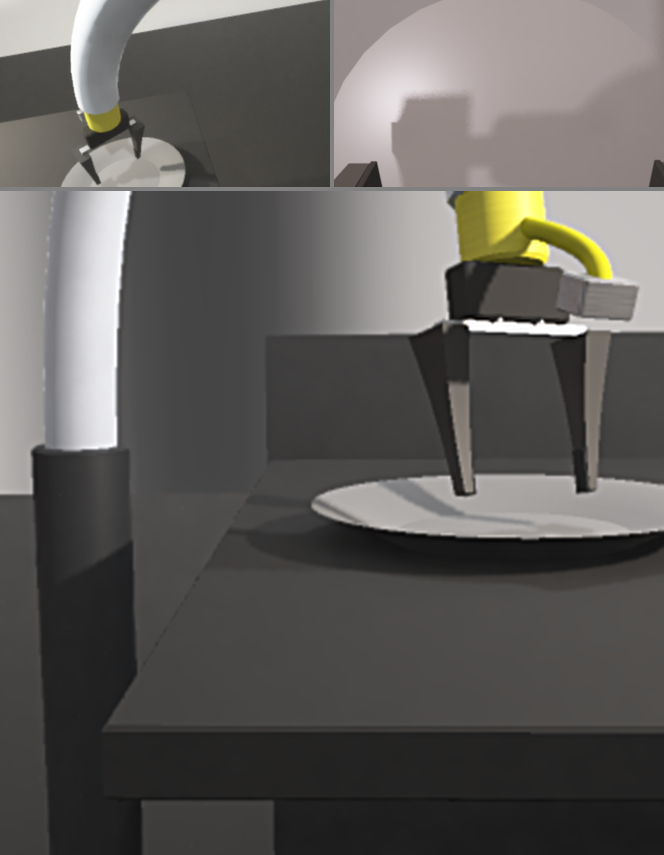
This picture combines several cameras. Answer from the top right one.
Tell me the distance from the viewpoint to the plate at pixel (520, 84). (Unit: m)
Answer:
around 0.141 m
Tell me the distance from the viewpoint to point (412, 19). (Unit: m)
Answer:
around 0.135 m
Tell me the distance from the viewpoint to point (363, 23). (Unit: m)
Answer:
around 0.133 m
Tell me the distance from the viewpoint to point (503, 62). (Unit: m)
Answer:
around 0.139 m
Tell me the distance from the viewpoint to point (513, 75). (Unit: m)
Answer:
around 0.140 m
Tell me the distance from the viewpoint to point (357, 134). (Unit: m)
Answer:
around 0.144 m
